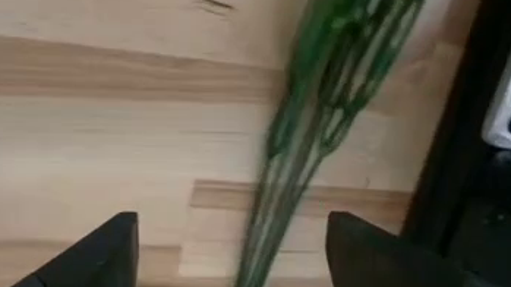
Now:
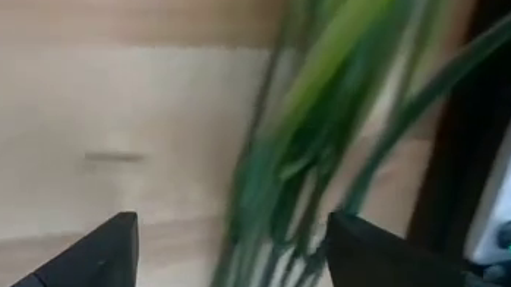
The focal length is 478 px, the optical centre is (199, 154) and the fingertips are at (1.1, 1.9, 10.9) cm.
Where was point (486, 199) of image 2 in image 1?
[502, 85]
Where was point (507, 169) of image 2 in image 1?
out of view
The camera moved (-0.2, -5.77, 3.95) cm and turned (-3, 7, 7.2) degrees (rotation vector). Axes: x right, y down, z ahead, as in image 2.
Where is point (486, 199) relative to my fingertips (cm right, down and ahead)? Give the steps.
Same point in image 1: (502, 85)
Lens distortion: small
Without the rotation = (502, 85) rotated by (3, -7, -7.2) degrees = (417, 33)
Parallax in y = 33 − 199 = -166 px
Pixels from centre = 33 − 154 = -121 px
Depth = (focal length × move down − pixels from centre × move ahead) ÷ parallax = (478 × (-5.77) − (-121) × 3.95) ÷ (-166) = (-2758.06 − (-477.95)) ÷ (-166) = -2280.11 ÷ (-166) = 13.7 cm
Right of the camera = (x − centre x) × depth ÷ focal length = (486 − 199) × 13.7 ÷ 478 = 8.2 cm
Down from the camera = (y − centre y) × depth ÷ focal length = (199 − 154) × 13.7 ÷ 478 = 1.3 cm
From the fingertips = (right, down, depth) − fingertips = (8.2, 1.3, 13.7) − (1.1, 1.9, 10.9) = (7.1, -0.6, 2.8) cm
Would the fingertips close on that exact spot? no
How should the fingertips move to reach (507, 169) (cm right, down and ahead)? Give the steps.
Same point in image 1: out of view, so can't triangulate
Depth ≈ 13.1 cm
Right of the camera = (x − centre x) × depth ÷ focal length = (507 − 199) × 13.1 ÷ 478 = 8.4 cm
Down from the camera = (y − centre y) × depth ÷ focal length = (169 − 154) × 13.1 ÷ 478 = 0.4 cm
From the fingertips = (right, down, depth) − fingertips = (8.4, 0.4, 13.1) − (1.1, 1.9, 10.9) = (7.3, -1.5, 2.2) cm
Would the fingertips close on that exact spot? no
